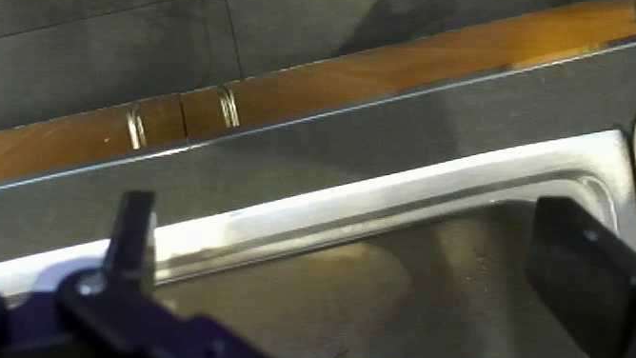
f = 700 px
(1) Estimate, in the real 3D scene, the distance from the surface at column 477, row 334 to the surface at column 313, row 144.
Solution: 25.5cm
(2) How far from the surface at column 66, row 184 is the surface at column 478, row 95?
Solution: 28.4cm
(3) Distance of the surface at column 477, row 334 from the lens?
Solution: 62.4cm
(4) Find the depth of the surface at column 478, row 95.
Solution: 48.9cm
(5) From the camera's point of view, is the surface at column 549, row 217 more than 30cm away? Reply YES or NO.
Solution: NO
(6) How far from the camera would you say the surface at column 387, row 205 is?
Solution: 49.2cm
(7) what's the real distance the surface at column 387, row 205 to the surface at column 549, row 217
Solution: 33.1cm
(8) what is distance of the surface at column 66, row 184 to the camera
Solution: 45.1cm
